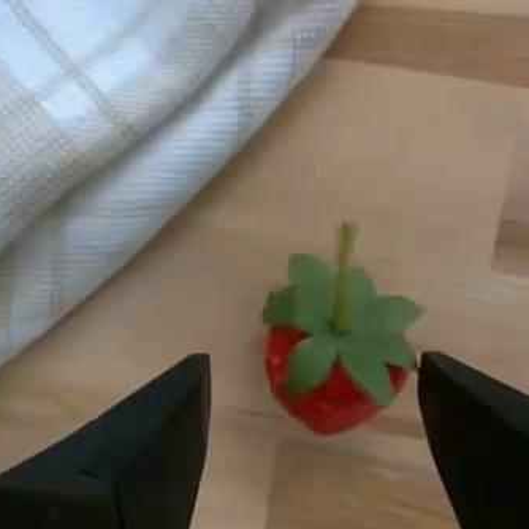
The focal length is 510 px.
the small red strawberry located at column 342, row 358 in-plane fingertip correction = Right 0.4 cm and up 0.5 cm
